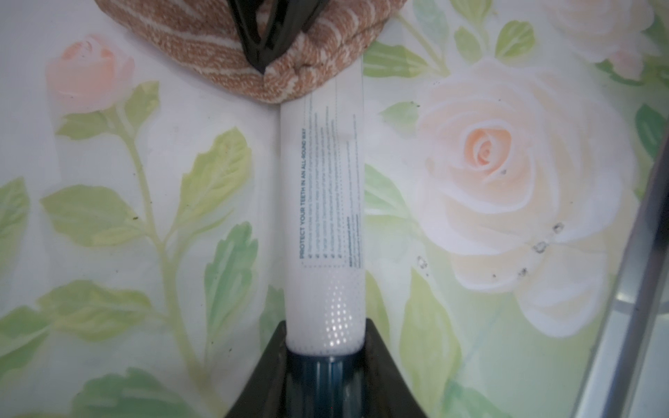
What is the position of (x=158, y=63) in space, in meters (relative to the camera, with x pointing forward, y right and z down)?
(0.130, -0.095, -0.073)

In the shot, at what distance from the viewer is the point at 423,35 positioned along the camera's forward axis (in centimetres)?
14.6

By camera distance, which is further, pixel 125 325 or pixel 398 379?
pixel 125 325

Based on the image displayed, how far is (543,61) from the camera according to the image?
0.146 m

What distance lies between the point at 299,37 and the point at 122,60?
0.106m

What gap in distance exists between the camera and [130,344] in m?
0.096

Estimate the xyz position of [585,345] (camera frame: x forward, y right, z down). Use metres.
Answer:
(0.106, 0.116, 0.060)

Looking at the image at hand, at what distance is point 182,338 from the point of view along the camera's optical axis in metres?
0.097

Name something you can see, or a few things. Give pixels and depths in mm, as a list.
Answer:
- toothpaste tube [326,203]: 92 mm
- towel [307,77]: 107 mm

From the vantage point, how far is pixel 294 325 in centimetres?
7.9

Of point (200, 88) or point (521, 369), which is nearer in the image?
point (521, 369)

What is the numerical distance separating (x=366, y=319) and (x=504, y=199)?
0.305 ft

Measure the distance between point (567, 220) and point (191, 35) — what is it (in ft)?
0.682

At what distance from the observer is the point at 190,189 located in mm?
113

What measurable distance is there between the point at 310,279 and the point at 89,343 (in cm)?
9.7

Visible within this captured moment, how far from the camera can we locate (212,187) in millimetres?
114

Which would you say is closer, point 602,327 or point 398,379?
point 398,379

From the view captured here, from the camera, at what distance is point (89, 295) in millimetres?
100
